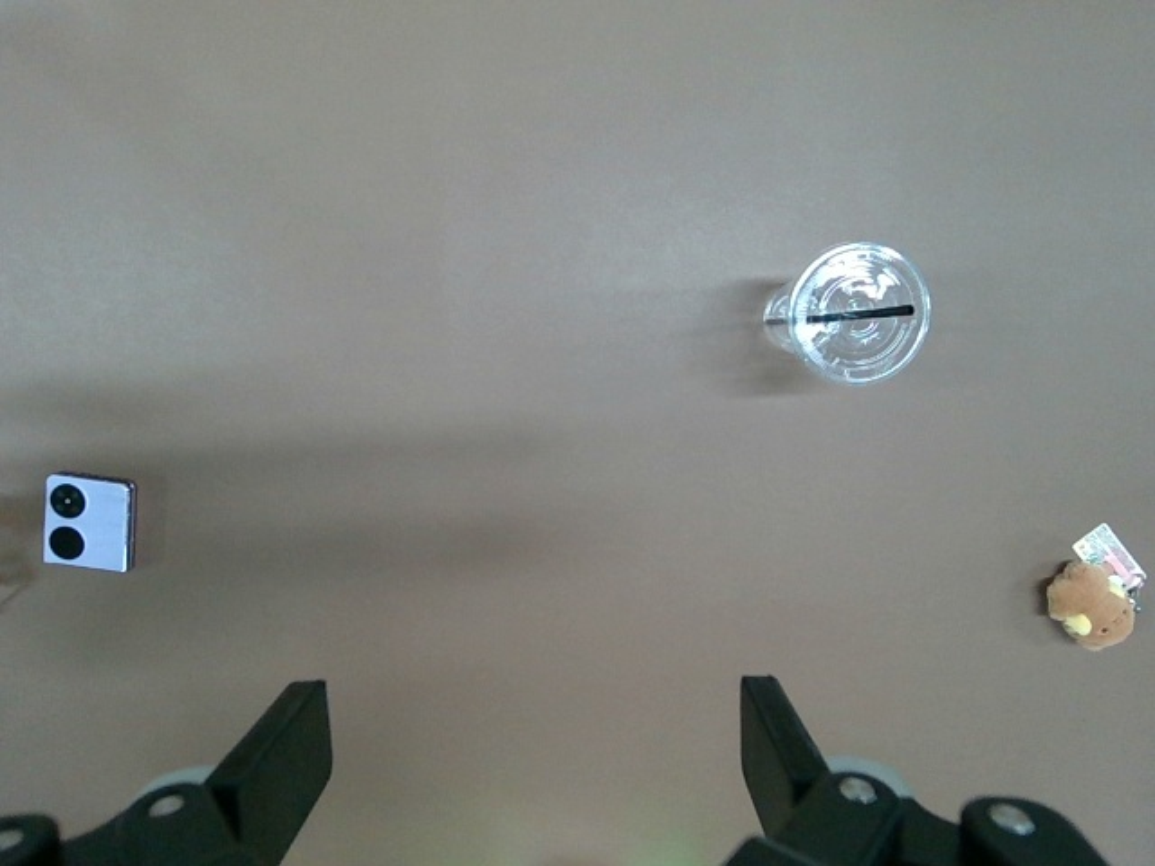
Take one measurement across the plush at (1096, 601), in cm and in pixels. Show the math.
Real span ≈ 6.5 cm
Edge pixels: (1067, 631), (1118, 580)
Span in the image = sqrt((1118 - 1067)^2 + (631 - 580)^2) = 72 px
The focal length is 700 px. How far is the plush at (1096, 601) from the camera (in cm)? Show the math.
Depth = focal length * real span / span in the image = 700 * 6.5 / 72 = 63.2 cm
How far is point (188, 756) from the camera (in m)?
0.686
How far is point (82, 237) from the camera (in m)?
0.613
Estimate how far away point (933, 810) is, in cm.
68.5
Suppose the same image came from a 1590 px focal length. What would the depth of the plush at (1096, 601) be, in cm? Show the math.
Depth = focal length * real span / span in the image = 1590 * 6.5 / 72 = 143.5 cm
